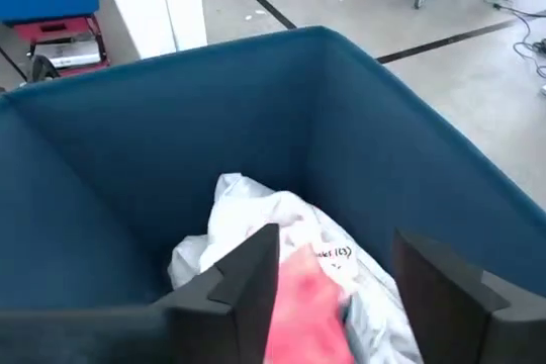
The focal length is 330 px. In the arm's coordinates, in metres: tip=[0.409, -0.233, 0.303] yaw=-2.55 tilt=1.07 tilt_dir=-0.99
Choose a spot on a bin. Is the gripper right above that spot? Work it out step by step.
Bin: at (277, 107)
Going straight down, the gripper lands at: (315, 349)
Offset right in the image ≈ -0.037 m
Offset up in the image ≈ 0.208 m
Image right, in the arm's axes = (cos(yaw), sin(yaw)) = (cos(-2.55), sin(-2.55)) = (-0.830, -0.558)
Image up, in the arm's axes = (-sin(yaw), cos(yaw)) = (0.558, -0.830)
Move = offset right · image right + offset up · image up = -0.037 · (-0.830, -0.558) + 0.208 · (0.558, -0.830) = (0.147, -0.152) m
Goal = tip + move = (0.409, -0.233) + (0.147, -0.152) = (0.556, -0.385) m
Length of the move = √(0.147² + (-0.152)²) = 0.211 m
Lined up (within 0.02 m)? 0.211 ≥ 0.02, so no
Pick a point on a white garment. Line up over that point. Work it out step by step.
White garment: at (250, 206)
Going straight down, the gripper lands at: (315, 349)
Offset right in the image ≈ -0.064 m
Offset up in the image ≈ 0.147 m
Image right, in the arm's axes = (cos(yaw), sin(yaw)) = (cos(-2.55), sin(-2.55)) = (-0.830, -0.558)
Image up, in the arm's axes = (-sin(yaw), cos(yaw)) = (0.558, -0.830)
Move = offset right · image right + offset up · image up = -0.064 · (-0.830, -0.558) + 0.147 · (0.558, -0.830) = (0.135, -0.086) m
Goal = tip + move = (0.409, -0.233) + (0.135, -0.086) = (0.544, -0.319) m
Length of the move = √(0.135² + (-0.086)²) = 0.160 m
Lined up before moving (within 0.02 m)? 0.160 ≥ 0.02, so no
